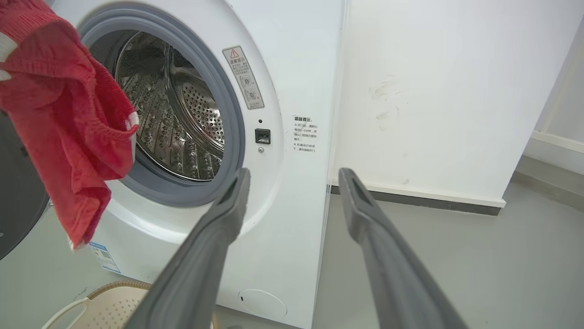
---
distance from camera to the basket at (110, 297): 457 mm
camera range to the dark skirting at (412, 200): 922 mm
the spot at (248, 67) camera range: 288 mm
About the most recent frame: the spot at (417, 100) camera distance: 768 mm
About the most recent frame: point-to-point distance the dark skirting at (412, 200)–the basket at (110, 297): 1008 mm
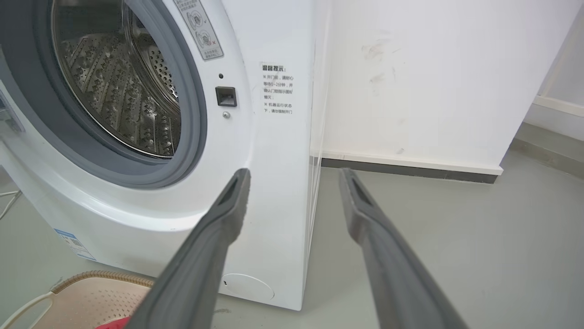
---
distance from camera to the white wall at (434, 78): 700 mm
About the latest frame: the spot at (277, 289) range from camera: 442 mm
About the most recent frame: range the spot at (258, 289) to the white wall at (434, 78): 777 mm
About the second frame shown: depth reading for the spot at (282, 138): 249 mm
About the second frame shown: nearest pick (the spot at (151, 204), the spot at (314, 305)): The spot at (151, 204)
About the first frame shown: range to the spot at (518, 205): 921 mm
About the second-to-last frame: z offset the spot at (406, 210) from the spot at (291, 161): 598 mm
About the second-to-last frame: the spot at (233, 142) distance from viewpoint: 341 mm
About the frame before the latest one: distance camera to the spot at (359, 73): 776 mm
